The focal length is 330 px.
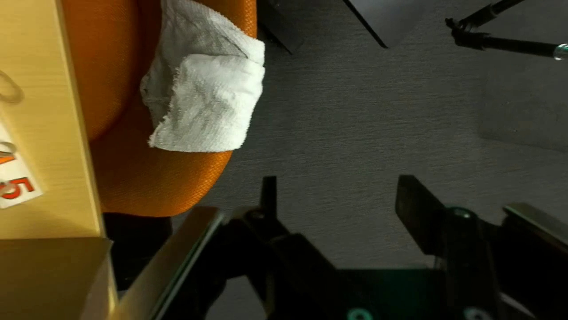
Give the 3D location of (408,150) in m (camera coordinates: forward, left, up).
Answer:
(1.565, -0.596, 0.049)

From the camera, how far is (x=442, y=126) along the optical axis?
5.203ft

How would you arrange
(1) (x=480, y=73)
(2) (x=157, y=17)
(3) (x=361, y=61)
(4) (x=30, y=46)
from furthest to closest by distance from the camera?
(1) (x=480, y=73) > (3) (x=361, y=61) > (2) (x=157, y=17) > (4) (x=30, y=46)

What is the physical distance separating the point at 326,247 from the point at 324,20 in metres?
1.01

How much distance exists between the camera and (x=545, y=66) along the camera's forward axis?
5.218 feet

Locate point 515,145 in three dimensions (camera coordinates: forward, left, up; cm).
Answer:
(169.5, -120.7, 8.0)

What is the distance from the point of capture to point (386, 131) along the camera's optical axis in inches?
59.55

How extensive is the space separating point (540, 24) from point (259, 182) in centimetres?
149.9

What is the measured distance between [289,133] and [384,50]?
55.2 centimetres

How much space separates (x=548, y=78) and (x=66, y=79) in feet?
6.59

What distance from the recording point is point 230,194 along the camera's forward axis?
4.492 feet

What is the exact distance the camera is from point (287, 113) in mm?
1361

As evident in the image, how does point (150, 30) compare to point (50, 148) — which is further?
point (150, 30)

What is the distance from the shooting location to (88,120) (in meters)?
0.73

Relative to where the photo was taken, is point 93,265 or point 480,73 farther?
point 480,73

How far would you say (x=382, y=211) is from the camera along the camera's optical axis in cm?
160.0

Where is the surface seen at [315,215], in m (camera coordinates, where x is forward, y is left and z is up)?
(1.498, -0.144, -0.254)

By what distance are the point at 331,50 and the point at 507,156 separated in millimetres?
1122

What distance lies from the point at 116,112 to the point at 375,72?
1.08 metres

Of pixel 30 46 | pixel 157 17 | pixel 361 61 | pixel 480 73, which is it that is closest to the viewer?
pixel 30 46

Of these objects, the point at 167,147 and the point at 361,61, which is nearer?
the point at 167,147

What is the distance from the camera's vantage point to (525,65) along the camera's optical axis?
157.4 cm

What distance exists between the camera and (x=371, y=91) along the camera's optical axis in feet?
4.76
